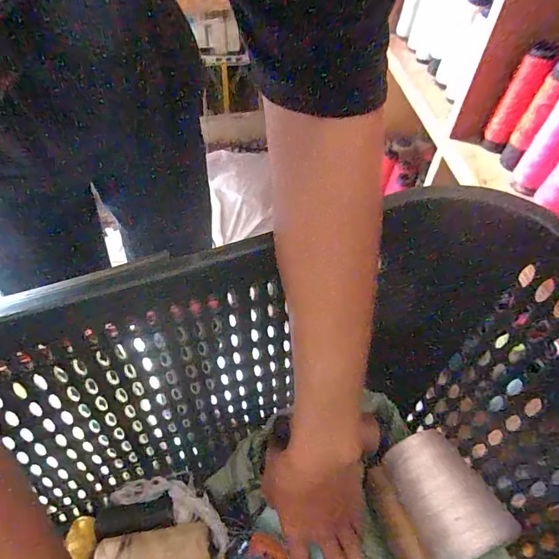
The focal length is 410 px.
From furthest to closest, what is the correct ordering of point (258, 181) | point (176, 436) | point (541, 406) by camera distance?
point (258, 181) → point (176, 436) → point (541, 406)

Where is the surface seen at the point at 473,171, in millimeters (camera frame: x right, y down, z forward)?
(239, -131, 561)

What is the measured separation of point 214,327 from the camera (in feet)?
1.153

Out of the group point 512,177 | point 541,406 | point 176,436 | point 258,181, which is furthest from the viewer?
point 258,181

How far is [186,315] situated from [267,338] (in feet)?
0.289

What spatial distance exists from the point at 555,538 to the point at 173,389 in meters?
0.343

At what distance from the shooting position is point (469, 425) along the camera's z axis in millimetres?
395

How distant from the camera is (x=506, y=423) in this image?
36.1 centimetres

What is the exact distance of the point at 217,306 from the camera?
33.4 cm

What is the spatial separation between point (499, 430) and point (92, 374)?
1.164ft

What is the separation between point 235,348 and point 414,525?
240mm

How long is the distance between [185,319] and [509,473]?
1.015ft

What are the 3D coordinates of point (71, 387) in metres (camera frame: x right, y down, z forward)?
(-0.179, 0.094, 0.323)

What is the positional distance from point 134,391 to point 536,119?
50.7 centimetres

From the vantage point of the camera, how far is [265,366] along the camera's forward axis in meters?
0.412

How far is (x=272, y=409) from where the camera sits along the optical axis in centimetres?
46.7

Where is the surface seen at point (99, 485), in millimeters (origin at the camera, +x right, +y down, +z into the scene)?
(-206, 233, 421)

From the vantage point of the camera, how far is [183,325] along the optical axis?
33.5cm

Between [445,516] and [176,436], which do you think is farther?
[176,436]

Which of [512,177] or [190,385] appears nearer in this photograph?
[190,385]

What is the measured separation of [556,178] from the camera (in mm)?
466

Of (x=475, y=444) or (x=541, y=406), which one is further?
(x=475, y=444)

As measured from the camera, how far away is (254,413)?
0.458 m
